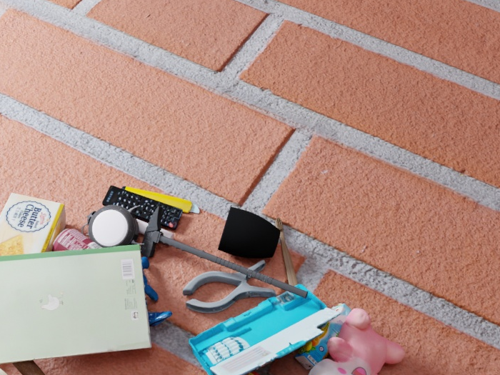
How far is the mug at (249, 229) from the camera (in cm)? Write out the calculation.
Edges: (223, 229), (277, 245)
True size: about 10.5 cm
Apparent size = sqrt((277 - 223)^2 + (245 - 229)^2) = 56 px
Focal length: about 660 px
Distance = focal length * true size / apparent size = 660 * 10.5 / 56 = 123.8 cm
